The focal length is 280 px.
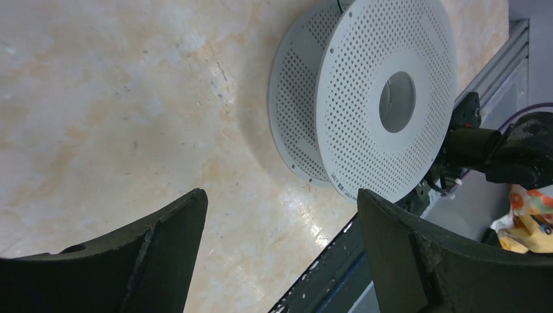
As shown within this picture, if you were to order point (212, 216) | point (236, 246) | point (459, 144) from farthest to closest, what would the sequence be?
point (459, 144), point (236, 246), point (212, 216)

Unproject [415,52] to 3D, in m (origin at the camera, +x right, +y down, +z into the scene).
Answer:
(0.119, -0.092, 0.247)

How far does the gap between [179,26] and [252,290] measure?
25.3cm

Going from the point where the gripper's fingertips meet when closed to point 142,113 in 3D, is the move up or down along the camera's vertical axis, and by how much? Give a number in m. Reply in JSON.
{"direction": "up", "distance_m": 0.050}

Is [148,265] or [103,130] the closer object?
[148,265]

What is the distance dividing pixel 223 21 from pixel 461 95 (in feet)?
1.335

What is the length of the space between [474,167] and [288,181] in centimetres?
28.1

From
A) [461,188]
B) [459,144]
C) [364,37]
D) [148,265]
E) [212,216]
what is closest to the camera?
[148,265]

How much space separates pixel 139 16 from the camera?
0.601ft

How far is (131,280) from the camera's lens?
76 millimetres

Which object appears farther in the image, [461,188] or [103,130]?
[461,188]

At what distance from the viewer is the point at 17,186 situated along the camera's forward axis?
0.551 ft

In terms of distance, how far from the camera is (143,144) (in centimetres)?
20.2

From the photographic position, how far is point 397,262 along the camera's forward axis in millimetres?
96

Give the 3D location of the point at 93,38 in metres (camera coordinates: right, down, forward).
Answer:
(-0.116, -0.073, 0.172)

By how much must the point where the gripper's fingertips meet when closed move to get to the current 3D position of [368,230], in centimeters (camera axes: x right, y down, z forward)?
(4.0, 1.4, -2.1)

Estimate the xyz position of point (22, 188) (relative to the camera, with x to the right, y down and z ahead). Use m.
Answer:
(-0.157, 0.019, 0.169)

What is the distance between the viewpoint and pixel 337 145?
219mm

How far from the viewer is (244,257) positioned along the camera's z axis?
276 millimetres

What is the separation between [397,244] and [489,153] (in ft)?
1.177

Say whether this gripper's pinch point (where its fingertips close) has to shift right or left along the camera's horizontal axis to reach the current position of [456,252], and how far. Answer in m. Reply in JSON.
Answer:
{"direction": "right", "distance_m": 0.043}

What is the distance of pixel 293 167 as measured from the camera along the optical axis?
0.936 ft

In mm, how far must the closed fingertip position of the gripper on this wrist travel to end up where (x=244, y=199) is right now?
119

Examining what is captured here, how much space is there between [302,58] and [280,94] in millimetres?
40

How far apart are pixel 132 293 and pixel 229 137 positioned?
0.171 meters

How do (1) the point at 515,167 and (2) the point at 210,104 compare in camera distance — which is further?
(1) the point at 515,167

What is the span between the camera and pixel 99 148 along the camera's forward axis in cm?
18.7
